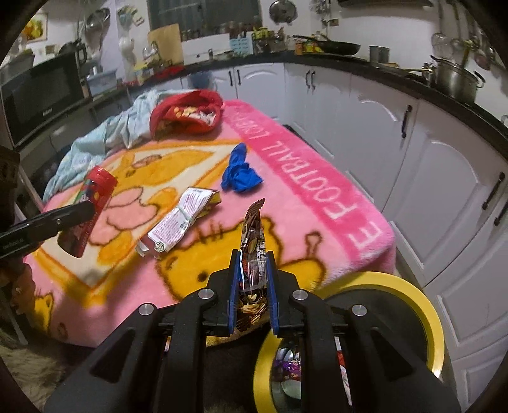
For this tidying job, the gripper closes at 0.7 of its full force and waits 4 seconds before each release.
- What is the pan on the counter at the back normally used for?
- Cooking or frying food
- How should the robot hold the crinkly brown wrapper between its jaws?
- Pinch it gently but firmly so it doesn't slip or tear.
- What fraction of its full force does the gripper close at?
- The gripper closes at 0.7 of its full force.
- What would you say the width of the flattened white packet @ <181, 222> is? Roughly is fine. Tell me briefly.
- The physical width of the flattened white packet @ <181, 222> comes out to 35 mm.
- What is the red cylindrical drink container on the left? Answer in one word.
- Can
